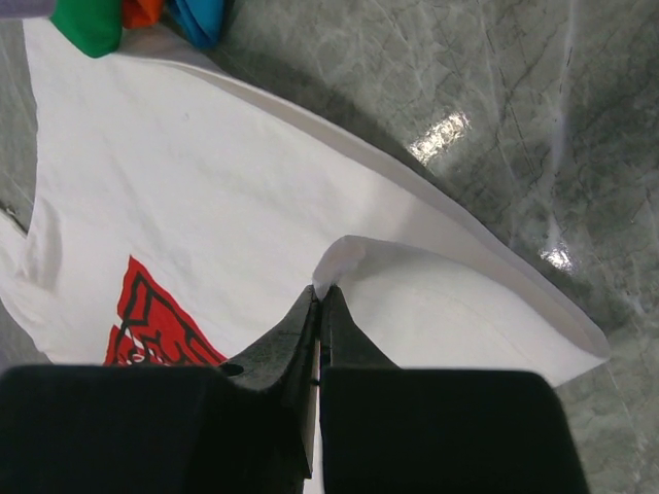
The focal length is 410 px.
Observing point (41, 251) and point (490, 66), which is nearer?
point (490, 66)

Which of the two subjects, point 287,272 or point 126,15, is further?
point 287,272

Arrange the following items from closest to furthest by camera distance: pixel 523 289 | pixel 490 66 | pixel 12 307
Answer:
pixel 490 66, pixel 523 289, pixel 12 307

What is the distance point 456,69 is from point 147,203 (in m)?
0.225

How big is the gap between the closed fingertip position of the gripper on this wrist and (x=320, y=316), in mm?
36

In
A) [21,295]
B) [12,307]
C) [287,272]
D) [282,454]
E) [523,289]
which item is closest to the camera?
[282,454]

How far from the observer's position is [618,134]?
0.420 feet

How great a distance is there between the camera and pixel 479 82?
14.3 cm

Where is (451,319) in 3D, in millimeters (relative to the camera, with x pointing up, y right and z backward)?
(-35, 53, -188)

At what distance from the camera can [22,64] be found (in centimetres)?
30.1

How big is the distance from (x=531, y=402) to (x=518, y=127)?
132 millimetres

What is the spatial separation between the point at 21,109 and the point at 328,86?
0.996ft

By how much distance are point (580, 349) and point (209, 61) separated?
0.674 feet

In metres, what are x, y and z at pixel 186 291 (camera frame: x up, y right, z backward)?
(-0.035, -0.113, -0.302)

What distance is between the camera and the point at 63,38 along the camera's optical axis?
25.4 cm

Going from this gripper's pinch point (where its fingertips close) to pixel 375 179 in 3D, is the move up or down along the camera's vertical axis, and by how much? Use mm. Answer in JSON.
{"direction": "up", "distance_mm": 47}

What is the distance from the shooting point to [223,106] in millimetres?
209

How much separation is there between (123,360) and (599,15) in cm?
47.0

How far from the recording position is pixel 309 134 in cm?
18.5

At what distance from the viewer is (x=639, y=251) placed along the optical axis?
0.138 meters

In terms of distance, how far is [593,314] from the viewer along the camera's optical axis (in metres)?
0.154

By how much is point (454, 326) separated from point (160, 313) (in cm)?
25.4

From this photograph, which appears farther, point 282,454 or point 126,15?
point 126,15

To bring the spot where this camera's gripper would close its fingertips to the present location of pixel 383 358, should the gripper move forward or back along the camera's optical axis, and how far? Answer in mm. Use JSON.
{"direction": "back", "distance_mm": 67}

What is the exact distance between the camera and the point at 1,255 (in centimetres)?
49.3

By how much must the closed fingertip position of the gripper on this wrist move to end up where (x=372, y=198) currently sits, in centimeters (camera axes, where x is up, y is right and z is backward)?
(4.0, 2.1, -3.3)

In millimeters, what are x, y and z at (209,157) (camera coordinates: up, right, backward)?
(50, -73, -230)
